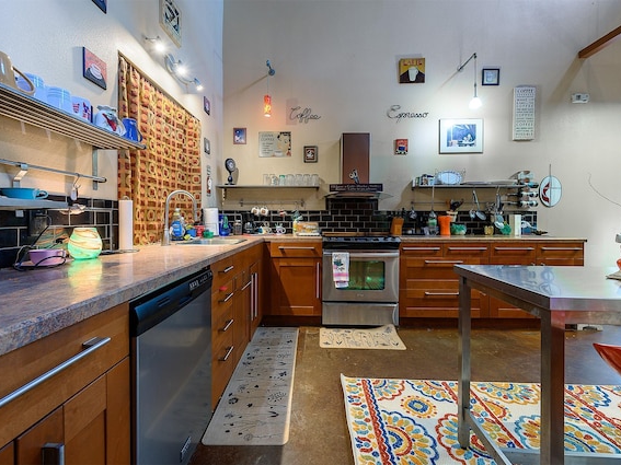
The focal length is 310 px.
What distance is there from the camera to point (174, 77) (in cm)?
250

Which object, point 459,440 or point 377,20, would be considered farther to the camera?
point 377,20

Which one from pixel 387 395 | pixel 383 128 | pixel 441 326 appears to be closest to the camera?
pixel 387 395

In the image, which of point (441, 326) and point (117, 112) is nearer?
point (117, 112)

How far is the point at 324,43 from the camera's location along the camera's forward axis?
373 centimetres

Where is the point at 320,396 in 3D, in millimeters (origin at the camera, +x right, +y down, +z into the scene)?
(58, 1023, 1909)

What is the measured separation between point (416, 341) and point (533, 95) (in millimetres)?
3243

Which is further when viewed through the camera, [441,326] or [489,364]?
[441,326]

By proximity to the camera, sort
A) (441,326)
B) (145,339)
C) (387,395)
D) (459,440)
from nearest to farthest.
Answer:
1. (145,339)
2. (459,440)
3. (387,395)
4. (441,326)

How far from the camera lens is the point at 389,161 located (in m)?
3.75

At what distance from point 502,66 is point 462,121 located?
81 cm

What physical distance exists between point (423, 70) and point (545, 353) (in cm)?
364

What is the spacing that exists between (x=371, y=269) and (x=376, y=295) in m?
0.26

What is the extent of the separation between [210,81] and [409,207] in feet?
8.85

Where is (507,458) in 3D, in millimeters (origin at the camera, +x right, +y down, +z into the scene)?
(806, 930, 1278)

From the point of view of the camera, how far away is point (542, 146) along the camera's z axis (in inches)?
147

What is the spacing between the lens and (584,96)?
12.0ft

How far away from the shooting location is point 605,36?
3.42 m

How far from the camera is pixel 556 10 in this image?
3.69 m

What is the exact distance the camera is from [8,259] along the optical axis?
1137 millimetres

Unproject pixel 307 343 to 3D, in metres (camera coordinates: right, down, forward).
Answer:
(-0.03, 0.99, 2.73)

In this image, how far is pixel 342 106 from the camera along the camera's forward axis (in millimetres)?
3755

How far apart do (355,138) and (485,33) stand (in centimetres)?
204
